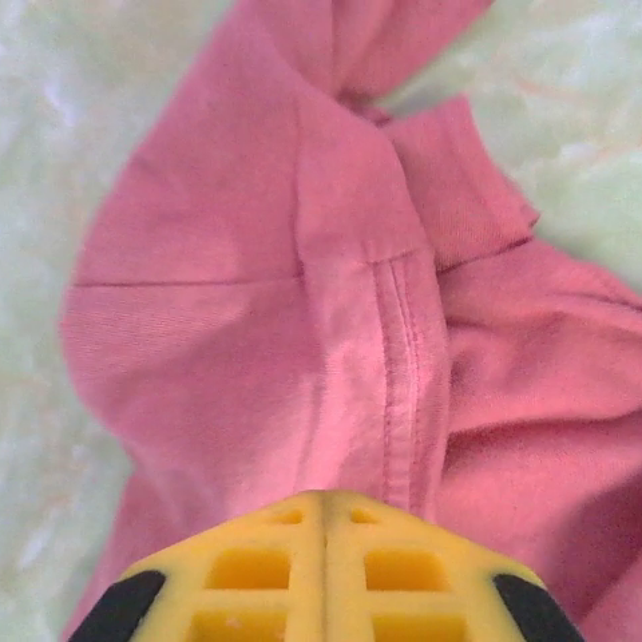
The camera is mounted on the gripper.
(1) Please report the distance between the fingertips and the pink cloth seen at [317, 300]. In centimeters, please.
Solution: It measures 5.5 cm.
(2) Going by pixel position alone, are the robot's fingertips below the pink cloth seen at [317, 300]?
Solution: Yes.
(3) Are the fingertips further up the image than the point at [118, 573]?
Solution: Yes.
